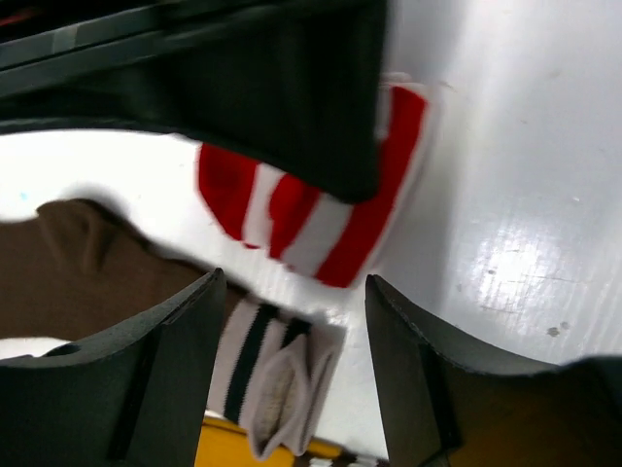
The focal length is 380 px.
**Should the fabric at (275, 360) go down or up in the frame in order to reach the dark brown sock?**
up

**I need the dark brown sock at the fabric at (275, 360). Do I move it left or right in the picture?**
right

